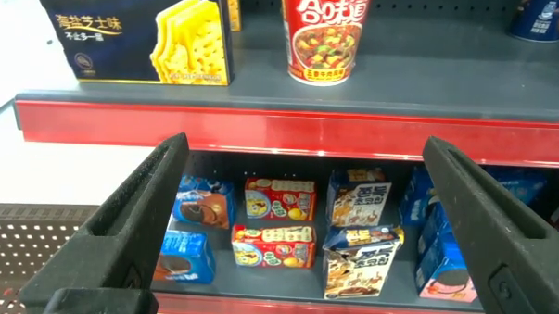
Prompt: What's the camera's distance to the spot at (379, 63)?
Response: About 0.359 m.

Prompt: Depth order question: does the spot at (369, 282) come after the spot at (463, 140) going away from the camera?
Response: Yes.

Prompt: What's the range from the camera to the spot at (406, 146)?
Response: About 0.288 m.

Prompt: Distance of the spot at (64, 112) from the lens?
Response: About 0.291 m.

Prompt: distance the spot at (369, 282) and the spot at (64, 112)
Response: About 0.496 m.

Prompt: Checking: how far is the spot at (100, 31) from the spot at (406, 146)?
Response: About 0.303 m.

